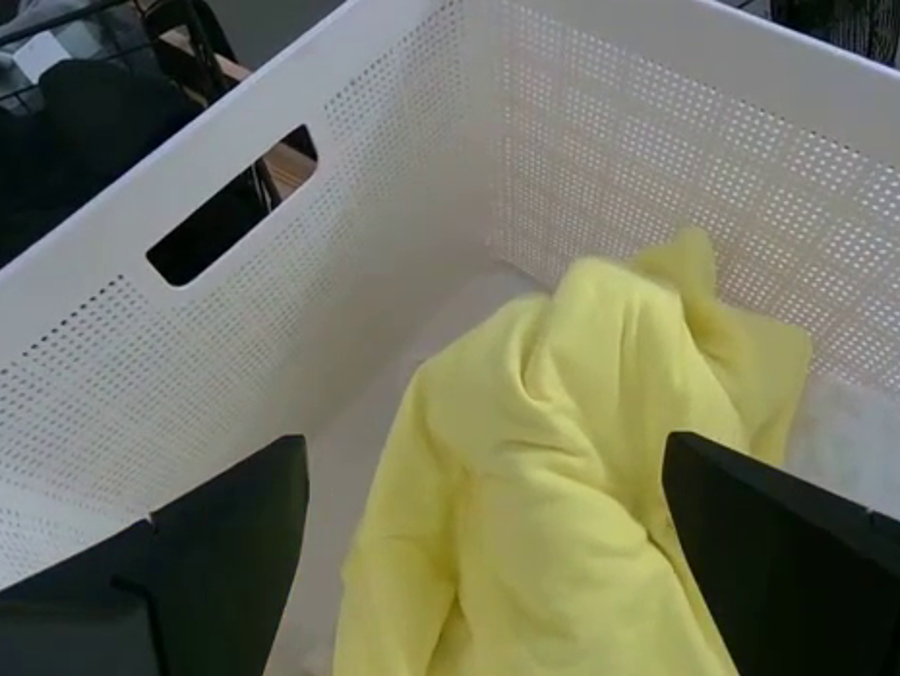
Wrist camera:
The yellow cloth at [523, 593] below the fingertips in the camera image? yes
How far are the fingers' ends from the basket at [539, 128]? 23.7 centimeters
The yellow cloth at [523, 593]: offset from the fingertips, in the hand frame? 1.8 centimeters right; 9.5 centimeters down; 7.2 centimeters forward
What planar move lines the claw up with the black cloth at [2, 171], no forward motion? 22.3 centimeters left; 3.0 centimeters up
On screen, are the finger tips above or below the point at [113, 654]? above
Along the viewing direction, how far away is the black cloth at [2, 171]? 30.2 centimeters
